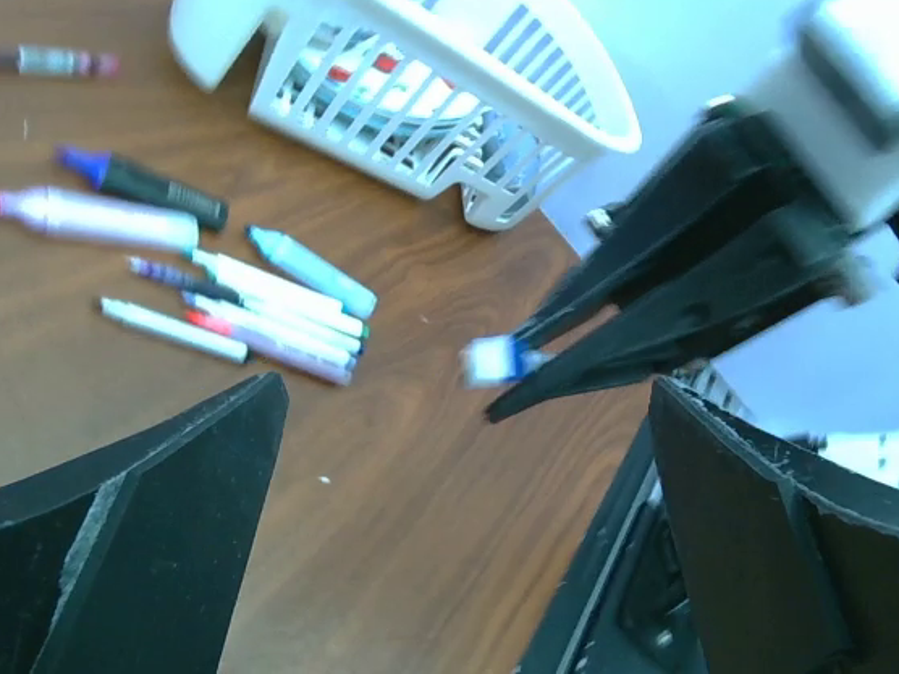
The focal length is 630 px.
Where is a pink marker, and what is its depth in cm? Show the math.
Position in the image: (57, 212)
Opposite edges: (91, 240), (99, 197)
Size in pixels = sqrt((99 - 91)^2 + (240 - 197)^2) = 44 px
Real size ≈ 2.5 cm
Depth = focal length * real size / size in pixels = 630 * 2.5 / 44 = 35.8 cm
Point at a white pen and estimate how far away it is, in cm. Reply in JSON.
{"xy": [128, 314], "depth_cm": 33.8}
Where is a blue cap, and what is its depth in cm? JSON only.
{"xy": [89, 164], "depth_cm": 36.5}
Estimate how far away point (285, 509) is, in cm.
34.0
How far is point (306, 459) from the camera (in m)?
0.365
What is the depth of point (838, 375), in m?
0.702
